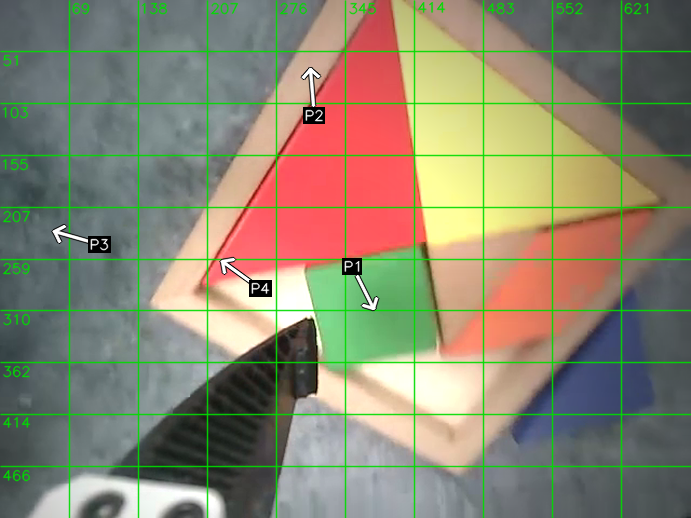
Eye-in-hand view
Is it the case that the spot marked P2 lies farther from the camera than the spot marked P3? no
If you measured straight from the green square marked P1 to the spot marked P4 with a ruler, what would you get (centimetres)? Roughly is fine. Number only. 5
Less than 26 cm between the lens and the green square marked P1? yes
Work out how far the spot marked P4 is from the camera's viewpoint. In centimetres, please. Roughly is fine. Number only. 15
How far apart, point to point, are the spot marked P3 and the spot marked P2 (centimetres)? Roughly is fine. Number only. 9
